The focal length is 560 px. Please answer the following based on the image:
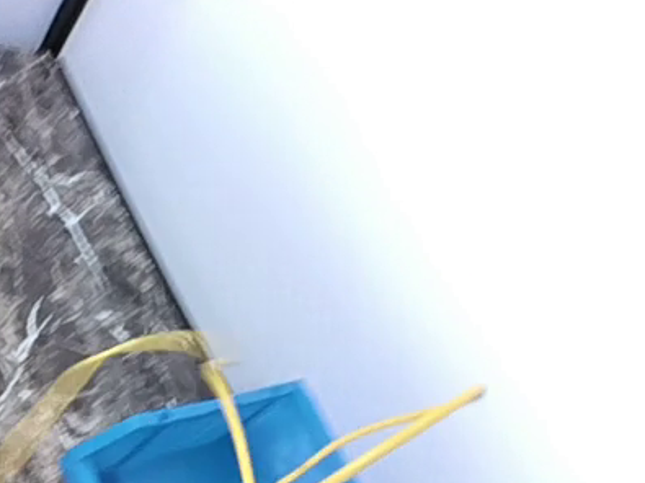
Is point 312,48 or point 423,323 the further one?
point 312,48

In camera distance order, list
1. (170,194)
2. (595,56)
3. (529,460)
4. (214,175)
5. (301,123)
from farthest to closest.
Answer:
(170,194) > (214,175) > (301,123) > (529,460) > (595,56)

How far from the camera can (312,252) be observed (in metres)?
0.579

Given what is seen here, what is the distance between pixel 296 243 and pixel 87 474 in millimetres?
312

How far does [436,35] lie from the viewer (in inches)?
19.33

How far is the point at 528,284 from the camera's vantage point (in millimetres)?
459

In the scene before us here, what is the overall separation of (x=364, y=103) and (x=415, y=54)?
70mm

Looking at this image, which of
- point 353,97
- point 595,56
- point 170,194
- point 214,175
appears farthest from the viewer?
point 170,194

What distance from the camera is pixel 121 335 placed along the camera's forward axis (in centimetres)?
58.1

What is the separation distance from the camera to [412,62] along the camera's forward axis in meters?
0.508

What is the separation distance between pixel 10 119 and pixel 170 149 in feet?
0.746

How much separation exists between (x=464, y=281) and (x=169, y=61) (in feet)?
1.540

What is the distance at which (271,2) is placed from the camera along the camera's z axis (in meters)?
0.593

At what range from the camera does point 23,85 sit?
0.716 meters

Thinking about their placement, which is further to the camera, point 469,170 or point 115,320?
point 115,320

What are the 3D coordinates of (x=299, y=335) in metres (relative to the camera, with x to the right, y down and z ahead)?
(-0.024, 0.100, 0.594)

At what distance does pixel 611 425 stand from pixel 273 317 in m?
0.367

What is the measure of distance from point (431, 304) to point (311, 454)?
191 millimetres

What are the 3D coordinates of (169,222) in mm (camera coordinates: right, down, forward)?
(-197, -25, 702)

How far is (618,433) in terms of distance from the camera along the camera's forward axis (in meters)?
0.414

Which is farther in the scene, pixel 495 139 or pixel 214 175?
pixel 214 175

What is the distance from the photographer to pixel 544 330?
0.451 m

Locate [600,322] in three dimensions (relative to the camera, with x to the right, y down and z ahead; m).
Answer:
(0.231, 0.064, 0.424)
